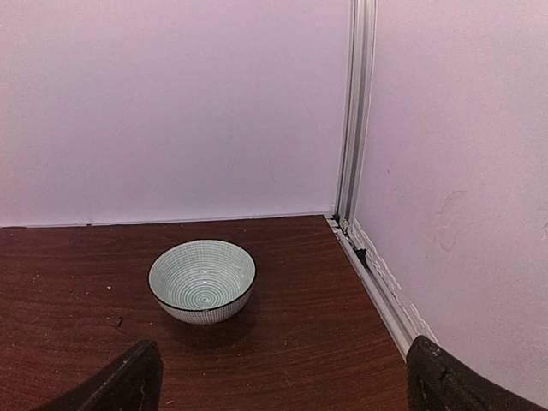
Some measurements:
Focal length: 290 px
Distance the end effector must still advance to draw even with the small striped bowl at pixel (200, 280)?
18.7 centimeters
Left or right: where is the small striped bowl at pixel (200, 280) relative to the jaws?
left
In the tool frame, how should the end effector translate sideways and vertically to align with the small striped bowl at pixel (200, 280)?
8.9 centimeters to the left; 11.6 centimeters down
